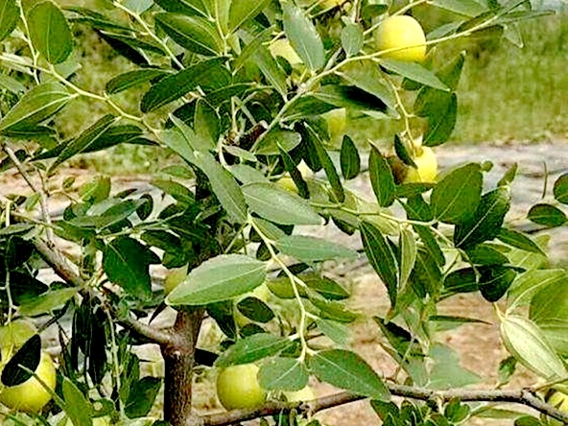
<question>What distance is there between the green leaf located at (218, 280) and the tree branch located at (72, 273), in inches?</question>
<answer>~6.1in</answer>
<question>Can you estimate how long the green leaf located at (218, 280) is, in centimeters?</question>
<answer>~4.8cm</answer>
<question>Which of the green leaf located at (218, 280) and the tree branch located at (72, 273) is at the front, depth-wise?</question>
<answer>The green leaf</answer>
